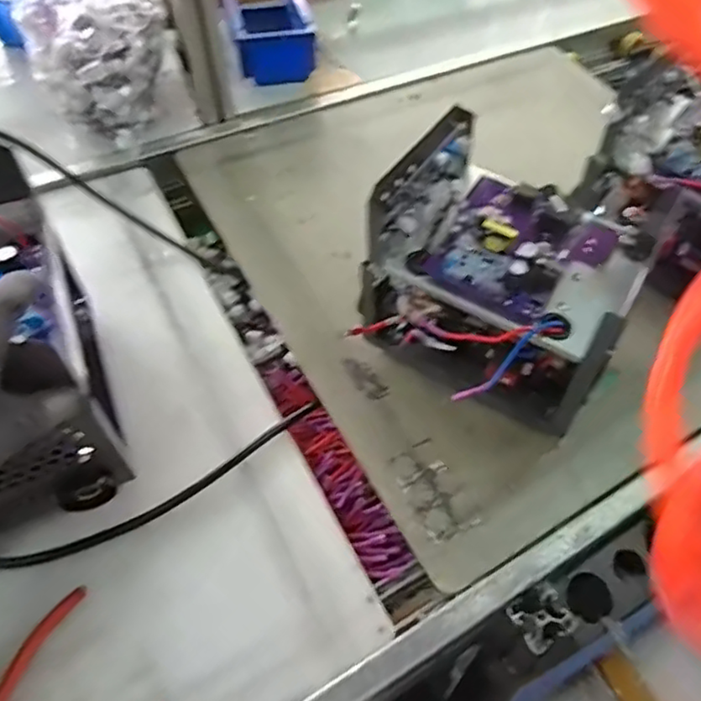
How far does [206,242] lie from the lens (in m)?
0.776

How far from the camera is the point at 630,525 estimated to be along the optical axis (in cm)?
54.9

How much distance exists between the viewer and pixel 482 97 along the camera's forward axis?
84.7cm

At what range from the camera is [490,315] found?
48.4 centimetres

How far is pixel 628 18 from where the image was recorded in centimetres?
97.2

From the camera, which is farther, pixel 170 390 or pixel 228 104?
pixel 228 104

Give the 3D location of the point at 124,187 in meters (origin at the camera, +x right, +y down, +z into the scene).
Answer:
(-0.257, -0.192, 0.773)

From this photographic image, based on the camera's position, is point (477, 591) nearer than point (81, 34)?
Yes

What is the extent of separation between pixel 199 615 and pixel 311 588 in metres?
0.083

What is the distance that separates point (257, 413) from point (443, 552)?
23.2cm

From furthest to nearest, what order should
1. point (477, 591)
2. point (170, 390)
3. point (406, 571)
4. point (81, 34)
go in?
1. point (81, 34)
2. point (170, 390)
3. point (406, 571)
4. point (477, 591)

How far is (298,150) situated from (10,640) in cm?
57.1

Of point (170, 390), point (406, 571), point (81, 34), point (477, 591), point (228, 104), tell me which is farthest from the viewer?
point (228, 104)

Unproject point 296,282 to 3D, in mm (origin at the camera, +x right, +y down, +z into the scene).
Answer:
(-55, -77, 712)

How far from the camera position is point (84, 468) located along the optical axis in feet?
1.717

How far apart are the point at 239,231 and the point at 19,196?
0.239 metres

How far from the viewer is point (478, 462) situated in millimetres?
560

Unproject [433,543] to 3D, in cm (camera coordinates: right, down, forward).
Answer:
(7.0, 15.4, 51.5)

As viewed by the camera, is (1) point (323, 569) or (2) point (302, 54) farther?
(2) point (302, 54)

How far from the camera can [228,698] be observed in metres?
0.473

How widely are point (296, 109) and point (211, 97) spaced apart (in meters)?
0.112

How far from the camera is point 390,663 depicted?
0.465 m

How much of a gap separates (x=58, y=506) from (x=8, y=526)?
3.4 centimetres
